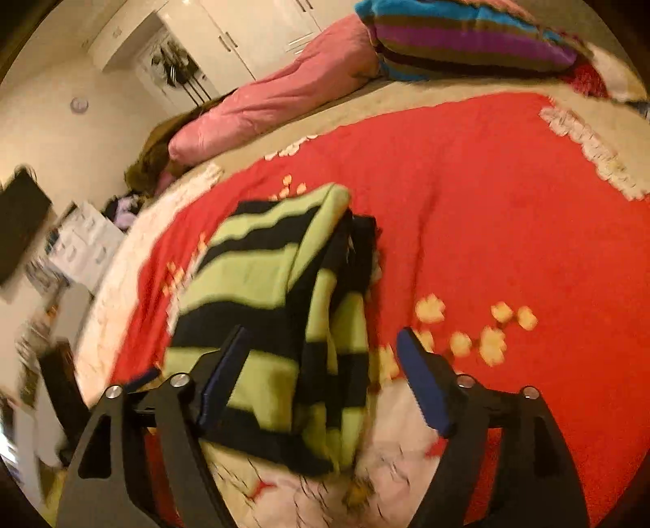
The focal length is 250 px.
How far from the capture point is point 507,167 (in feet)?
0.641

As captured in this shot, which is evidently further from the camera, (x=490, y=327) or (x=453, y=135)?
(x=453, y=135)

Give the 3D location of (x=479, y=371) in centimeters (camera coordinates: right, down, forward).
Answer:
(9.9, 6.6, 12.4)

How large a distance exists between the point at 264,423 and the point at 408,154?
0.312m

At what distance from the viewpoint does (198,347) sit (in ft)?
0.559

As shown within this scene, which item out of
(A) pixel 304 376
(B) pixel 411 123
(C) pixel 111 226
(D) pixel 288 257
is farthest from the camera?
(C) pixel 111 226

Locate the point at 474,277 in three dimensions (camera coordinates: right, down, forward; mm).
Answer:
(113, 8, 162)

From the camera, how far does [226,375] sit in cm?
8.3

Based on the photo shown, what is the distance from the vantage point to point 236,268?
188 mm

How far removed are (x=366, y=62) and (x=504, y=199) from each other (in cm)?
59.5

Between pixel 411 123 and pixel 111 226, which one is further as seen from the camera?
pixel 111 226

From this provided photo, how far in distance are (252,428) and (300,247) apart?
127 mm

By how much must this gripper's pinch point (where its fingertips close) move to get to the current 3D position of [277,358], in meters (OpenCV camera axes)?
(-0.028, 0.017, 0.007)

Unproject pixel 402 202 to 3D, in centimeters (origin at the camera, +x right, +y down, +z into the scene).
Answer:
(8.0, -6.6, 23.8)

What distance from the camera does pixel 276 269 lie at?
0.179 m

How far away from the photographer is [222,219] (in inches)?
15.47

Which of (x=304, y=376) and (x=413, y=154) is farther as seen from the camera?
(x=413, y=154)

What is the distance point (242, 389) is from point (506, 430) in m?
0.137

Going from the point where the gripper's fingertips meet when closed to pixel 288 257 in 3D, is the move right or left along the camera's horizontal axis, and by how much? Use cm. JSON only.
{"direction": "left", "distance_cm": 2.6}

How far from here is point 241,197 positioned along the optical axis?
0.406 metres

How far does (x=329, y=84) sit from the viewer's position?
0.539m

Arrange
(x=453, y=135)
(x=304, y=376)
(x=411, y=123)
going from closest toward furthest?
(x=304, y=376), (x=453, y=135), (x=411, y=123)

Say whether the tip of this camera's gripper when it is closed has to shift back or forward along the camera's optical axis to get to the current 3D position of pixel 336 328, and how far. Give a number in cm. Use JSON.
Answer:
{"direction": "forward", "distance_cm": 3.4}

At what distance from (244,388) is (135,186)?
1.170m

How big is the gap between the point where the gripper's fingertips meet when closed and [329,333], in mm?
25

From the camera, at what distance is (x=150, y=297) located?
0.377m

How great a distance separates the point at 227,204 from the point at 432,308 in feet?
1.228
